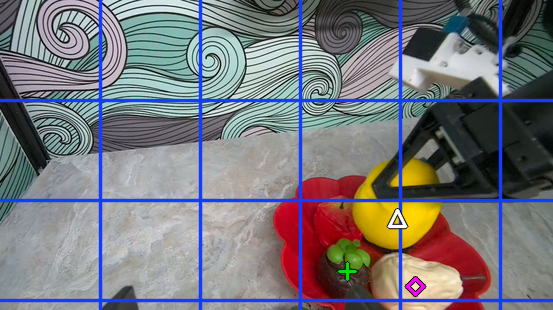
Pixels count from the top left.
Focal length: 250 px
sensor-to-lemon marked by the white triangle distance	21.5 cm
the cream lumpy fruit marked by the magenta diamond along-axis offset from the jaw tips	11.2 cm
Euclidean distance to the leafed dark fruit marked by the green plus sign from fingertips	24.6 cm
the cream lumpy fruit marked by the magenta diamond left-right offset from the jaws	18.9 cm right
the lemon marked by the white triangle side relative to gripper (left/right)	right
